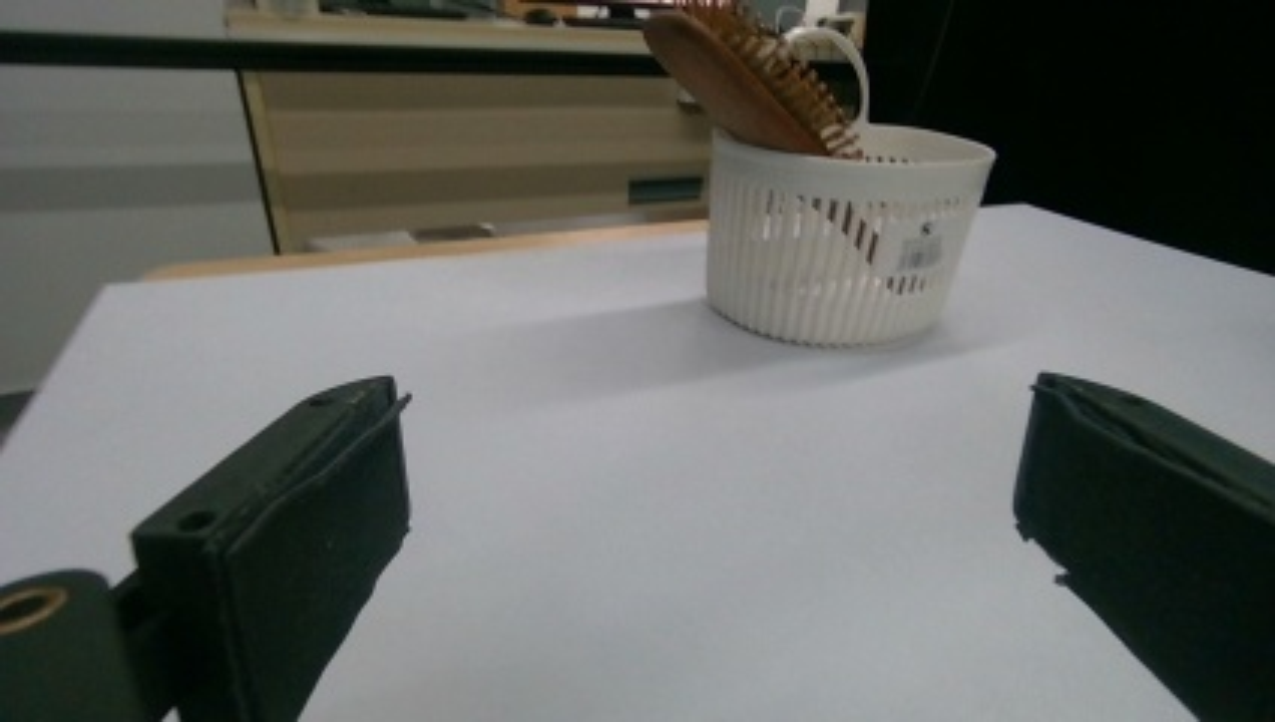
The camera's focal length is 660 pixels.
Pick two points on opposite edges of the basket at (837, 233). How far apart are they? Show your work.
True span ≈ 14.2 cm
Opposite edges: (713, 166), (961, 251)
Span in pixels = √((961 − 713)² + (251 − 166)²) = 262 px
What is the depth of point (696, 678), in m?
0.175
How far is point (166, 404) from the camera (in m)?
0.276
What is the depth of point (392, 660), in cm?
17.5
